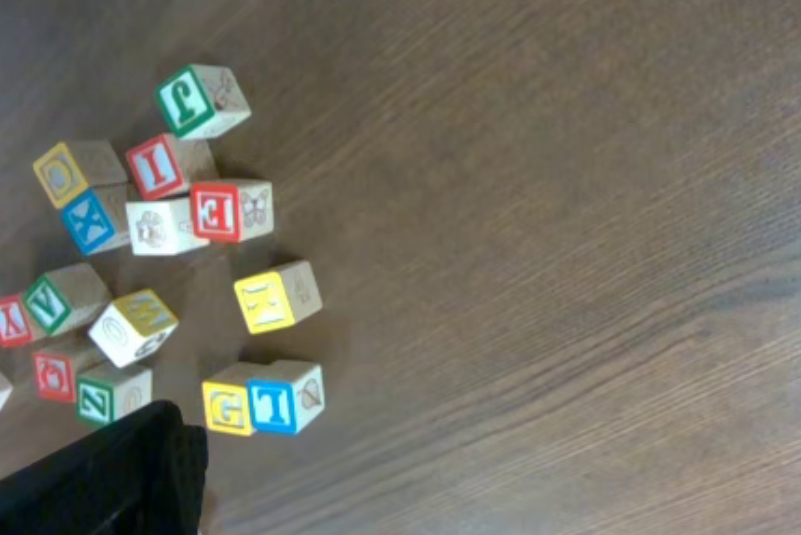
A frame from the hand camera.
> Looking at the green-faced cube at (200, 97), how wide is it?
Somewhere near 42 millimeters.
